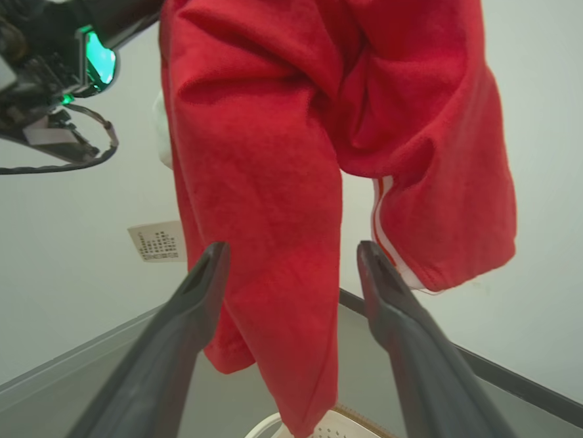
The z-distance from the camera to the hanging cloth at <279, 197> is 0.14 m.
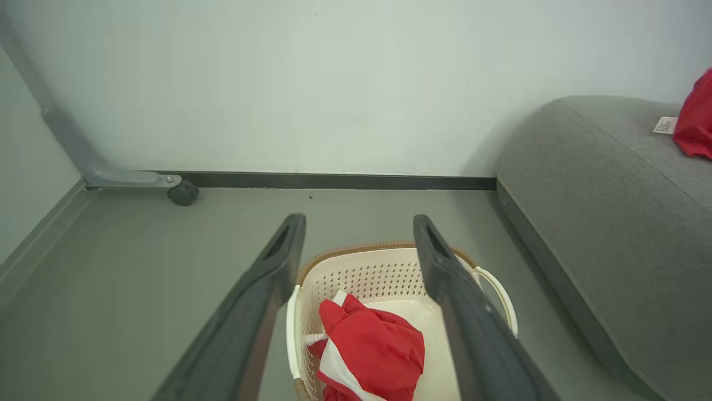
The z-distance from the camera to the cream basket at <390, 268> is 0.48 m.
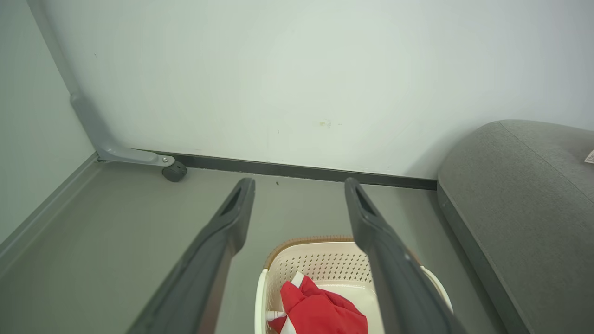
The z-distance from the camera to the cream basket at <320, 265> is 0.47 m.
